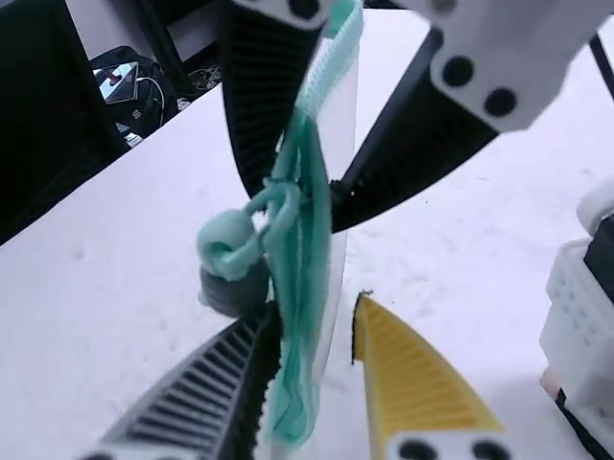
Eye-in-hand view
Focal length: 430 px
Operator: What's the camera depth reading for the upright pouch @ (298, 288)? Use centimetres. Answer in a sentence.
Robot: The z-distance from the camera to the upright pouch @ (298, 288) is 14.4 cm.
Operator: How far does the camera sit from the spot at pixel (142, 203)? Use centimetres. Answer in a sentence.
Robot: The picture puts the spot at pixel (142, 203) at a depth of 48.0 cm.
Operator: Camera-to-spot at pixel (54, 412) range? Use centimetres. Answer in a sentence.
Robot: The camera sees the spot at pixel (54, 412) at a depth of 31.9 cm.
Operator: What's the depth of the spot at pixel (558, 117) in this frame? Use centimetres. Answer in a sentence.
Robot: Judging by eye, the spot at pixel (558, 117) is 42.3 cm from the camera.
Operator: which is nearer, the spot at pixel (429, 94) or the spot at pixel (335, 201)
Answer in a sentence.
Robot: Of the spot at pixel (429, 94) and the spot at pixel (335, 201), the lower depth value goes to the spot at pixel (429, 94).
